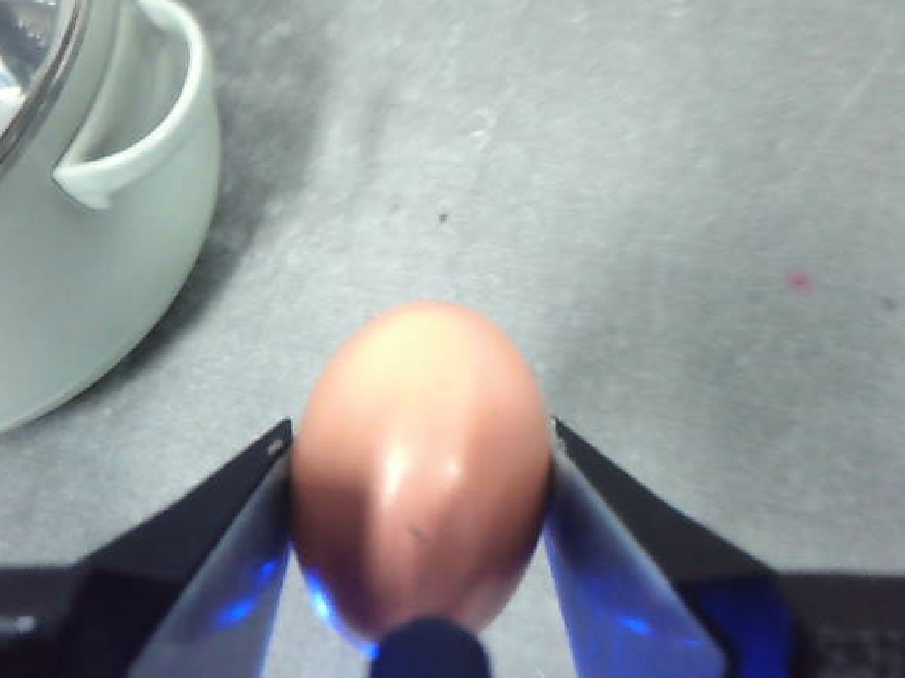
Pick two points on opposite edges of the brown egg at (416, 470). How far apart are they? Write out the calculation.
Actual size ~ 4.2 cm
Opposite edges: (292, 470), (549, 470)
Size in pixels = 549 - 292 = 257 px
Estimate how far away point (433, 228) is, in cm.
33.3
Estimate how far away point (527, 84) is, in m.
0.354
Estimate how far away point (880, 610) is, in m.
0.056
